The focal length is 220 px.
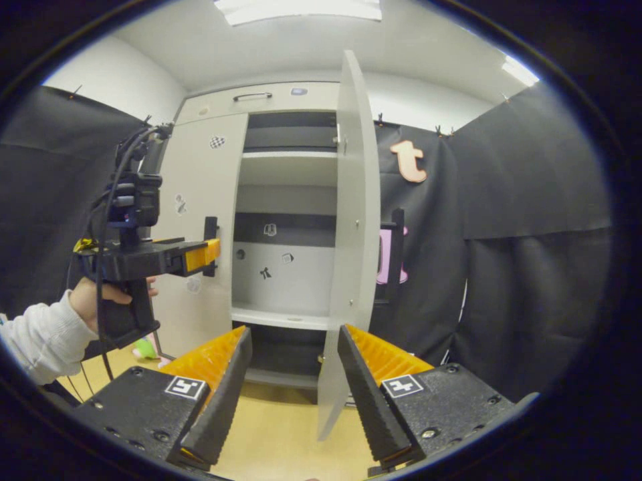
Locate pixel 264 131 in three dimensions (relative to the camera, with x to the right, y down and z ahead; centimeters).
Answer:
(-16.3, -38.7, 57.4)

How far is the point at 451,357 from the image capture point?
36.13 inches

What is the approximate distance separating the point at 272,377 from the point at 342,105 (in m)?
0.772

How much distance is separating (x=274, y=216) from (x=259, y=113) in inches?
16.11

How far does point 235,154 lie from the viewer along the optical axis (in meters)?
0.448

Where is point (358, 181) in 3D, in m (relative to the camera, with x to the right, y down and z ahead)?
(0.045, -0.077, 0.238)

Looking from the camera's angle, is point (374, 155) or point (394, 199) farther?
point (394, 199)

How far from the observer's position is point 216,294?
437 millimetres

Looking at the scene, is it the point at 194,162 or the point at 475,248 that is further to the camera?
the point at 475,248

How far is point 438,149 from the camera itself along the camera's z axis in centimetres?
103.4

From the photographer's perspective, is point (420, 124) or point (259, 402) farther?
point (420, 124)

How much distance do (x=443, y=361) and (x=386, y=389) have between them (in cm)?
139.9

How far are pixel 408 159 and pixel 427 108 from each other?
62.8 centimetres

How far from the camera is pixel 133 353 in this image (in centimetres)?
44.5

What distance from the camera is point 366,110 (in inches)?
8.29

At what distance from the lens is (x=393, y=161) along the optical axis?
3.321ft

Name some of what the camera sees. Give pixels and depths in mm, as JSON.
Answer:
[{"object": "shoe cabinet", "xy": [289, 100], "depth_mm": 465}]

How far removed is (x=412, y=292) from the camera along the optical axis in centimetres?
96.5
